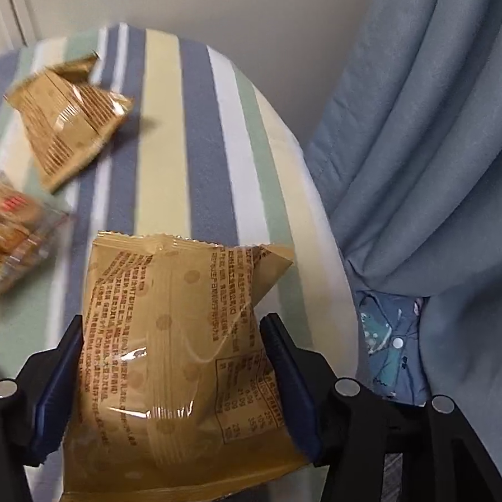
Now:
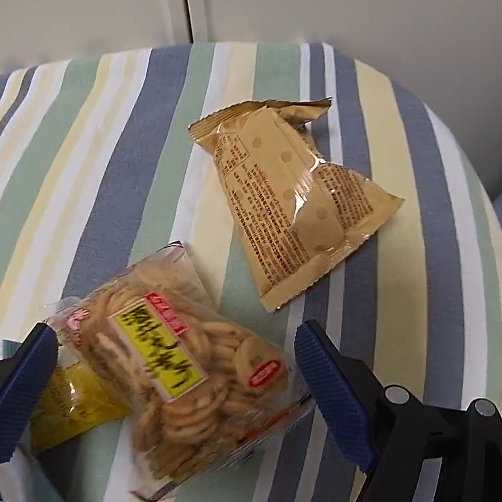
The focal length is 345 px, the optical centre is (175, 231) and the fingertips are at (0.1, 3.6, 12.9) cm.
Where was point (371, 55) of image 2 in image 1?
[174, 23]
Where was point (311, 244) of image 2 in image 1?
[73, 142]
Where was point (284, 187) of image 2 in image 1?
[50, 109]
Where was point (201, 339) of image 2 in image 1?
out of view
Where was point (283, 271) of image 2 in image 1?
[56, 165]
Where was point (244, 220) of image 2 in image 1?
[32, 142]
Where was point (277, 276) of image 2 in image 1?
[52, 169]
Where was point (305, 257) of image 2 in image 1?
[69, 152]
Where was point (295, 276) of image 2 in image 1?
[66, 168]
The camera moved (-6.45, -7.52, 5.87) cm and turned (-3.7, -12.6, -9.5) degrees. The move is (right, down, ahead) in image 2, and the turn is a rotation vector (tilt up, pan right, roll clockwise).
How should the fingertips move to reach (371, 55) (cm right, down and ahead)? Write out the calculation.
Same point in image 1: (174, 23)
Lens distortion: too large to triangulate
Estimated depth: about 20.9 cm
Right of the camera: about 15.1 cm
Down from the camera: about -13.6 cm
From the fingertips = (right, down, depth) - fingertips = (15.1, -13.6, 20.9) - (0.1, 3.6, 12.9) = (15.0, -17.2, 8.0) cm
Between the fingers? no
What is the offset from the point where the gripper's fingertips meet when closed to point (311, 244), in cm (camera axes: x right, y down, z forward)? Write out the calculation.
Same point in image 1: (73, 142)
Lens distortion: too large to triangulate
Estimated depth: about 13.5 cm
Right of the camera: about 5.6 cm
Down from the camera: about 0.5 cm
From the fingertips = (right, down, depth) - fingertips = (5.6, 0.5, 13.5) - (0.1, 3.6, 12.9) = (5.5, -3.1, 0.6) cm
Between the fingers? no
